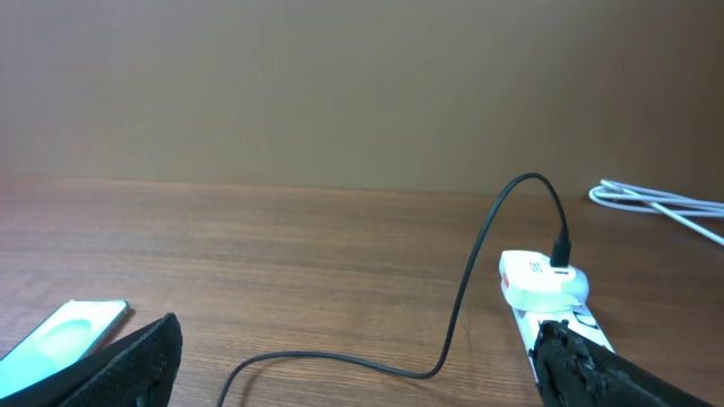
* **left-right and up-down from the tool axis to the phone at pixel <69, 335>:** Left: 26 cm / down: 18 cm
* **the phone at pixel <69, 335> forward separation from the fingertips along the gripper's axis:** 18 cm
